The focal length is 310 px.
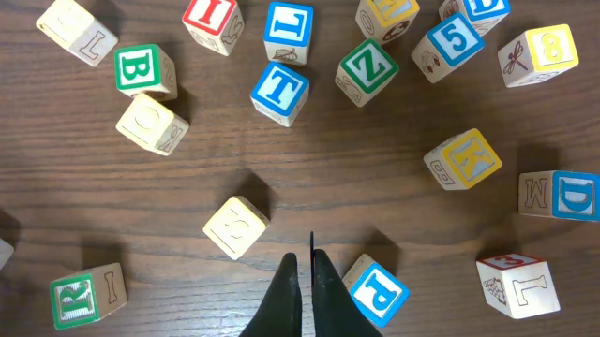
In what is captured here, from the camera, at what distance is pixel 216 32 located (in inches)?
8.11

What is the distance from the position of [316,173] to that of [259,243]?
0.066 metres

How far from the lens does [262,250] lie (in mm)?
221

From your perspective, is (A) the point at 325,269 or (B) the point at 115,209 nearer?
(A) the point at 325,269

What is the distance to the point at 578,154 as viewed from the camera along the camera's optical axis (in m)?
0.226

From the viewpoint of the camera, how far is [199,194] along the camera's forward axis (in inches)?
8.89

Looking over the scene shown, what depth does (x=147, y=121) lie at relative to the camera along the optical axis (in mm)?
200

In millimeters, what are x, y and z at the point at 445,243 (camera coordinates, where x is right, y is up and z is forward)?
(108, -56, 220)

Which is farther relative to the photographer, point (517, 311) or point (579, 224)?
point (579, 224)

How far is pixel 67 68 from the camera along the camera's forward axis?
0.236 meters

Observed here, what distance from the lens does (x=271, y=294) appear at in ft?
0.227

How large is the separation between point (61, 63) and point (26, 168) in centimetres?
8.5

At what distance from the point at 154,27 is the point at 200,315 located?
0.730 feet

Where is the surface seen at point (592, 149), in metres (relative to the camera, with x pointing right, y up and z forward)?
(0.222, 0.013, 0.227)

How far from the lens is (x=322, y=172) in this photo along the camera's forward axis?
0.227 meters

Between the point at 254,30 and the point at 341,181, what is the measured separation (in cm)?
13.6

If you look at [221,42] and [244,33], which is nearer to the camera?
[221,42]
